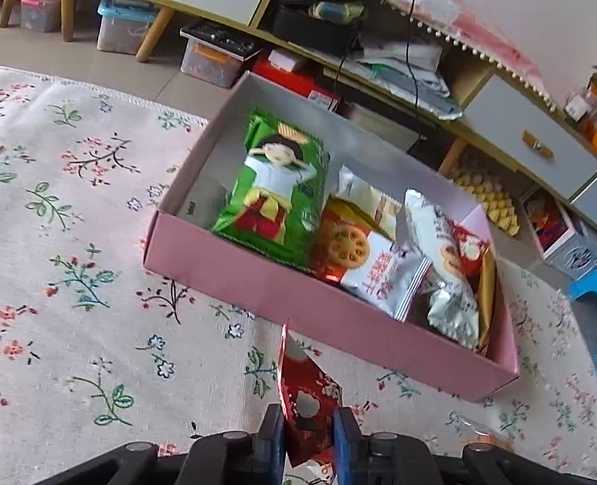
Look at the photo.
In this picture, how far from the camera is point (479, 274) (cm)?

About 30.8 cm

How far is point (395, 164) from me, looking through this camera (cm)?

About 39.0 cm

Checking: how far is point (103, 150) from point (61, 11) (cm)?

About 98.7 cm

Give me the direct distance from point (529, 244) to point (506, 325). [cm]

About 117.1 cm

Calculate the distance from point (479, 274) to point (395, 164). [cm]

About 13.2 cm

